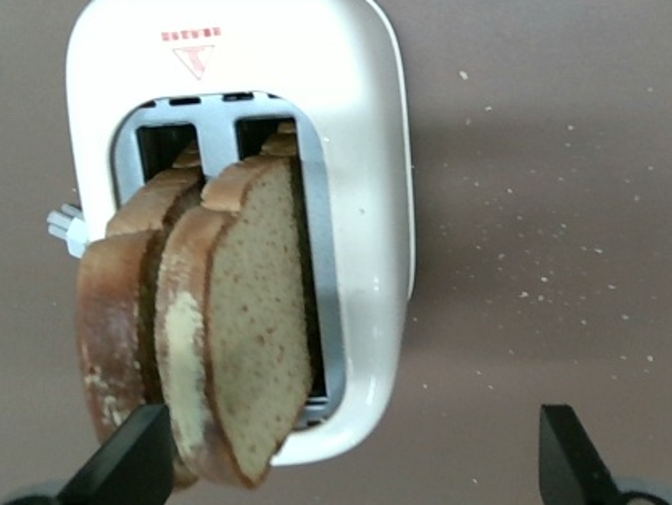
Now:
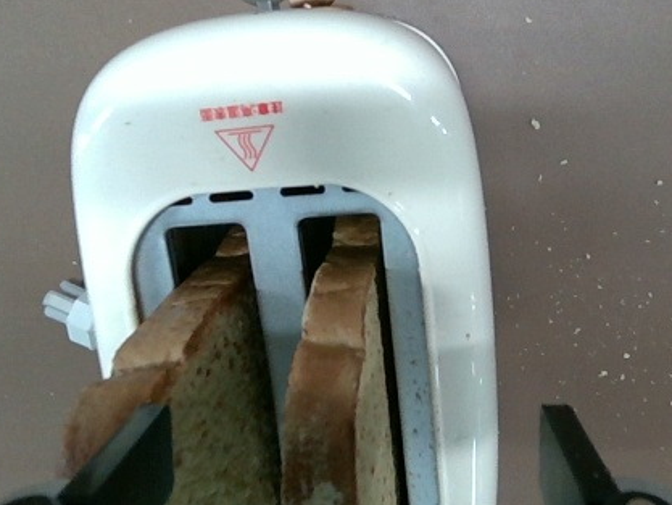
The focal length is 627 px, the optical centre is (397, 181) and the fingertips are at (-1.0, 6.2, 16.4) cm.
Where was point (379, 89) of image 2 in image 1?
[294, 18]
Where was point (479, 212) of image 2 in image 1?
[379, 116]
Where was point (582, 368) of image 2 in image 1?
[506, 289]
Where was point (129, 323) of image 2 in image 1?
[111, 208]
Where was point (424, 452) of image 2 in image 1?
[332, 310]
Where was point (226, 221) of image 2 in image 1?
[181, 122]
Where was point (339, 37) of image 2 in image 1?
out of view
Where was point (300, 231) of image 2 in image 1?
[237, 129]
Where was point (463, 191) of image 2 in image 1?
[363, 97]
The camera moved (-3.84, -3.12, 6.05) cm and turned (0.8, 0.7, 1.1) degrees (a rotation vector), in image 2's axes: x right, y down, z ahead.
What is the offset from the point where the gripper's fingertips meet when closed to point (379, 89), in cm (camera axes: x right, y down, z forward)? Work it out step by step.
Same point in image 1: (294, 18)
Lens distortion: small
With the camera's turn undone = (294, 18) rotated by (-0.8, -0.7, -1.1) degrees = (283, 29)
Parallax in x = 283 - 379 = -96 px
Pixels from centre = 283 - 397 = -114 px
Depth = (focal length × move right - pixels from centre × move ahead) / parallax = (627 × (-3.84) - (-114) × 6.05) / (-96) = (-2407.68 - (-689.7)) / (-96) = -1717.98 / (-96) = 17.9 cm
Right of the camera = (x - centre x) × depth / focal length = (379 - 397) × 17.9 / 627 = -0.5 cm
Down from the camera = (y - centre y) × depth / focal length = (89 - 181) × 17.9 / 627 = -2.6 cm
Offset = (right, down, depth) - fingertips = (-0.5, -2.6, 17.9) - (-1.0, 6.2, 16.4) = (0.5, -8.8, 1.5) cm
Between the fingers? no
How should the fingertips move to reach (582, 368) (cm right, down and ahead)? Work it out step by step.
Same point in image 1: (506, 289)
Lens distortion: small
With the camera's turn undone = (506, 289) rotated by (-0.8, -0.7, -1.1) degrees = (501, 296)
Parallax in x = 501 - 582 = -81 px
Pixels from centre = 501 - 397 = 104 px
Depth = (focal length × move right - pixels from centre × move ahead) / parallax = (627 × (-3.84) - 104 × 6.05) / (-81) = (-2407.68 - 629.2) / (-81) = -3036.88 / (-81) = 37.5 cm
Right of the camera ≈ 11.2 cm
Down from the camera ≈ 11.3 cm
Offset = (right, down, depth) - fingertips = (11.2, 11.3, 37.5) - (-1.0, 6.2, 16.4) = (12.2, 5.1, 21.1) cm
Between the fingers? no
